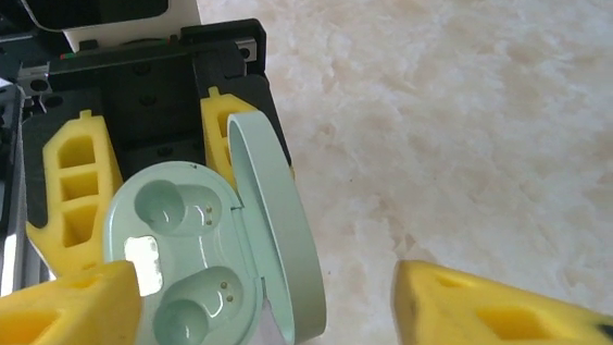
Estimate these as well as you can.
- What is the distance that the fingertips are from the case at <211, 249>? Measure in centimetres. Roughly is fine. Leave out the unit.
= 3
